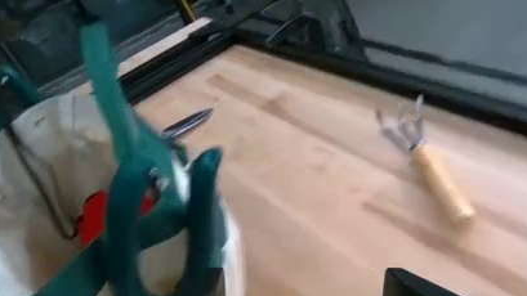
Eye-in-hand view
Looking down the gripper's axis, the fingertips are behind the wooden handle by 180 millimeters.
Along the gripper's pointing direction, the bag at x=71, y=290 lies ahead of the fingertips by 52 millimeters.
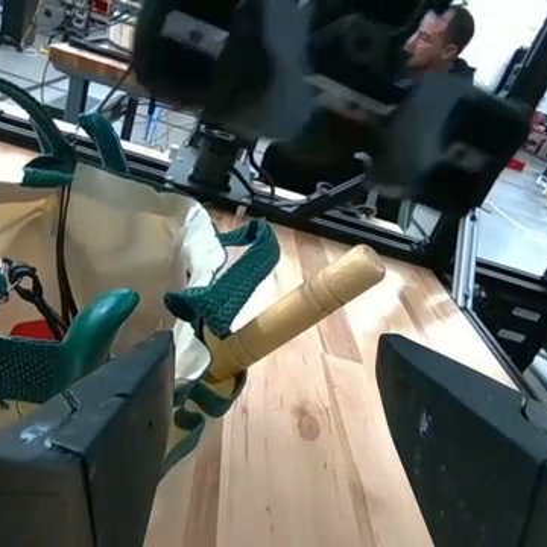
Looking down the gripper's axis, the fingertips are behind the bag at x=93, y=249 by 184 millimeters.
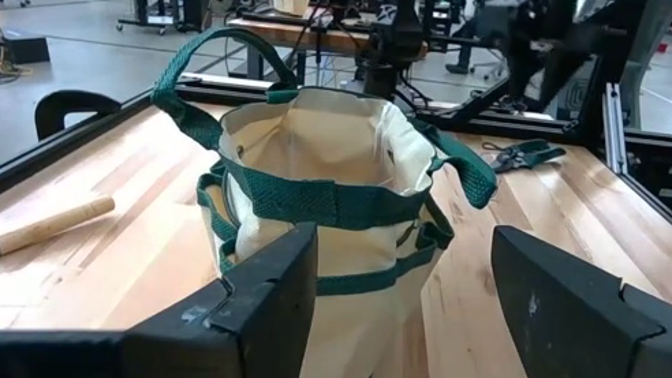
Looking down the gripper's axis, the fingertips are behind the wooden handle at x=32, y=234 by 230 millimeters.
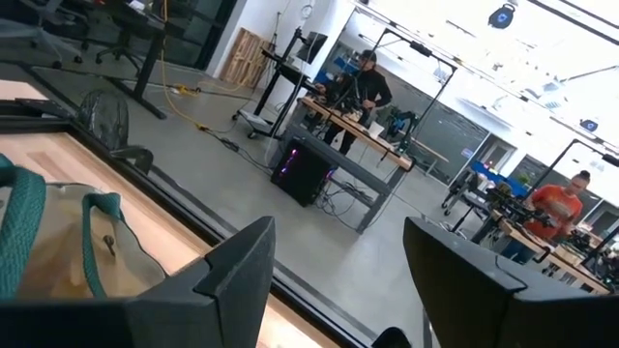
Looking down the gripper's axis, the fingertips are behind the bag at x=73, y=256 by 140 millimeters.
